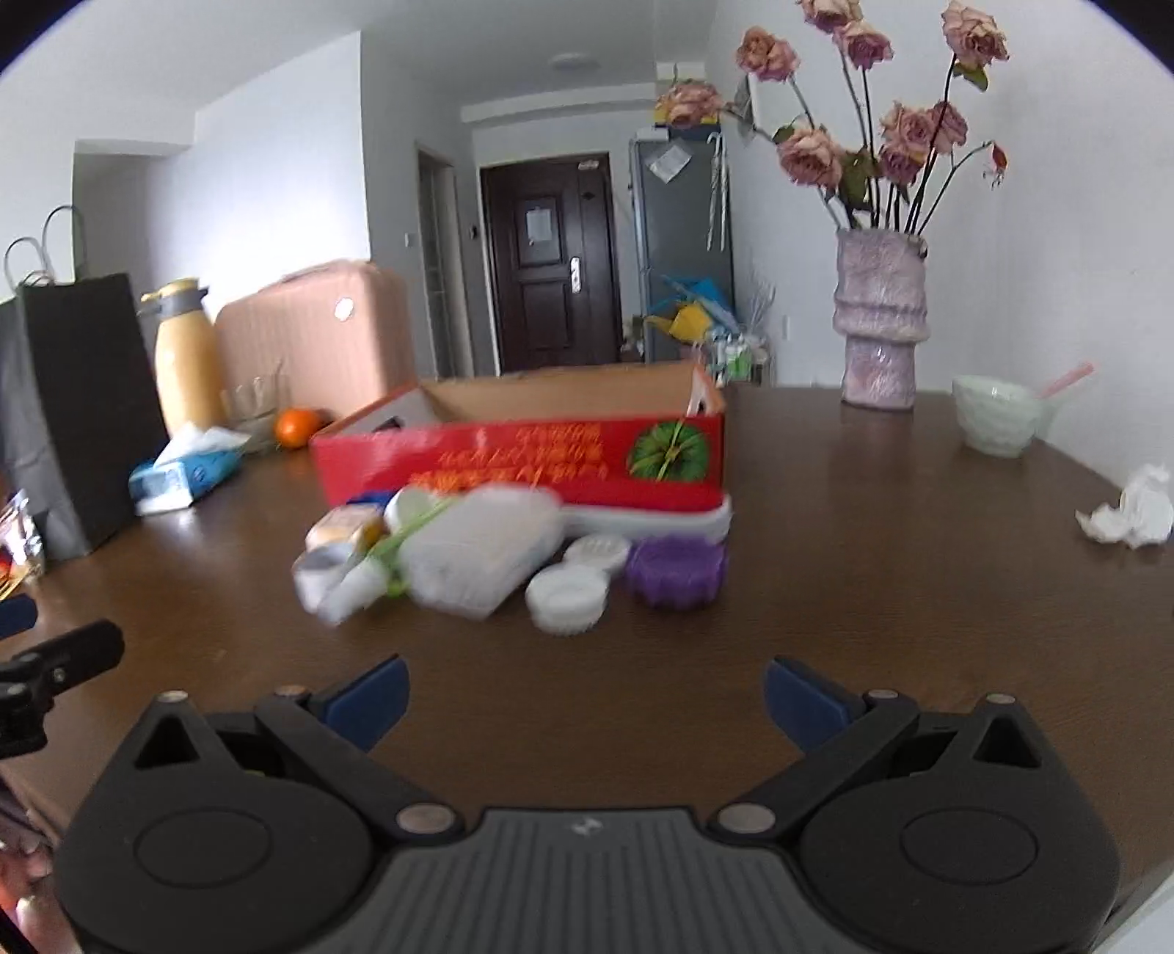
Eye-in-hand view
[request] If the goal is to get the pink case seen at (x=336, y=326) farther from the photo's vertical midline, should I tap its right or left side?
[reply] Right.
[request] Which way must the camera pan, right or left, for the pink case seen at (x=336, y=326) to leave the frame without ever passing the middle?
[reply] Right.
